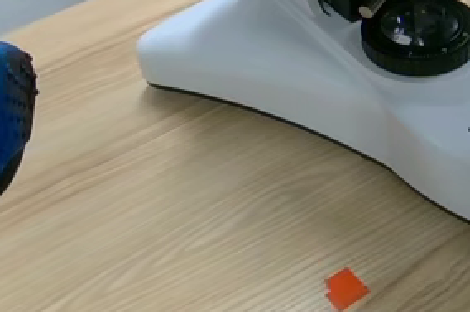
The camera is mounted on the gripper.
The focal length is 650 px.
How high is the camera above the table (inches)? 12.2 inches.
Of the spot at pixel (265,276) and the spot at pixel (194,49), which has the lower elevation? The spot at pixel (265,276).
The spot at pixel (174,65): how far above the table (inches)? 1.5 inches.
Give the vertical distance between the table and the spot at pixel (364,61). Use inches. 2.9 inches.
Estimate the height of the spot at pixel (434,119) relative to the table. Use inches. 2.4 inches.
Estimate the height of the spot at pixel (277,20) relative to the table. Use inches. 2.6 inches.
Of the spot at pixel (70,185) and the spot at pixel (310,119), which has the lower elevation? The spot at pixel (70,185).
